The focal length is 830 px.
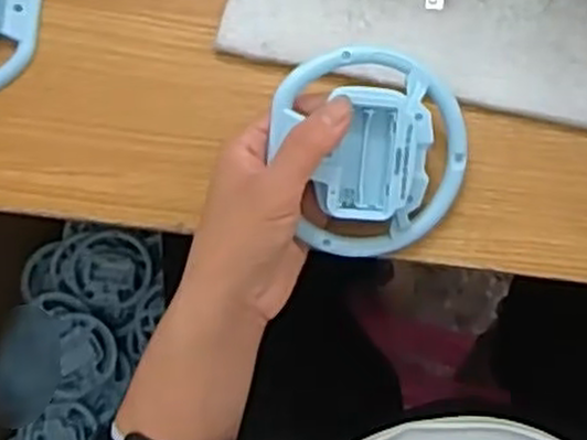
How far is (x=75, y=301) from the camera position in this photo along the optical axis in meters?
1.10

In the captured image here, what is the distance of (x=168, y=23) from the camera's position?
1.527 ft

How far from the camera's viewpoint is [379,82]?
438mm

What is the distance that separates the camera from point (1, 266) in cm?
111.4

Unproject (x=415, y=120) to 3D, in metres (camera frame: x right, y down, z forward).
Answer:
(0.060, -0.049, 0.402)

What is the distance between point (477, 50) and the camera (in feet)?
1.42

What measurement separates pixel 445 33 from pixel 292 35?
82mm

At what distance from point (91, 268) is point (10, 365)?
0.16m

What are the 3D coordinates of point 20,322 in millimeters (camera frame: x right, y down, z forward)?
(-349, 128, 1124)

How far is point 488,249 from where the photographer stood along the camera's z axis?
43.1 centimetres

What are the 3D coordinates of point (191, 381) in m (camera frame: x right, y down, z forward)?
(-0.045, 0.072, 0.392)

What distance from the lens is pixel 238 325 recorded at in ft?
1.30

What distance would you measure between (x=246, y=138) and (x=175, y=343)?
0.334 ft

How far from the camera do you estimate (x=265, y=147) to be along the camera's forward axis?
0.41 meters

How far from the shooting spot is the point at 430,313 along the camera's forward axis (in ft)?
3.64
